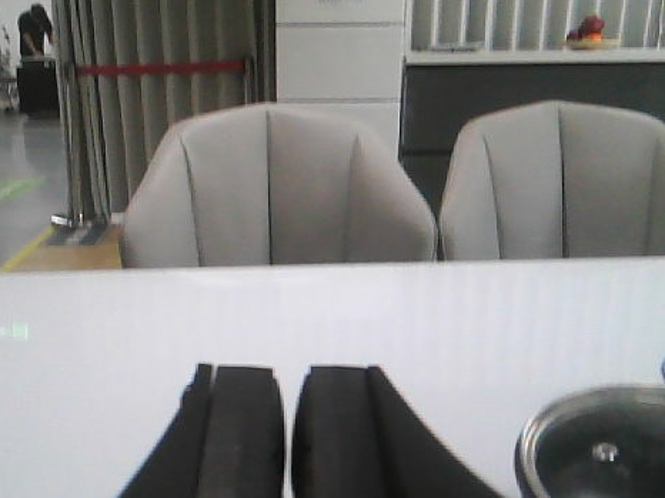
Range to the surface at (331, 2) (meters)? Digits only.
3.110
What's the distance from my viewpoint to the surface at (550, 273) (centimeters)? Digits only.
87.4
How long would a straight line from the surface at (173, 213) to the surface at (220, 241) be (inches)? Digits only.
3.9
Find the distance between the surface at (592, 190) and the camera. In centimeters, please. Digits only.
121.2
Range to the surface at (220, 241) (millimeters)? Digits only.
1128
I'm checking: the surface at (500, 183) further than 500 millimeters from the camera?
Yes.
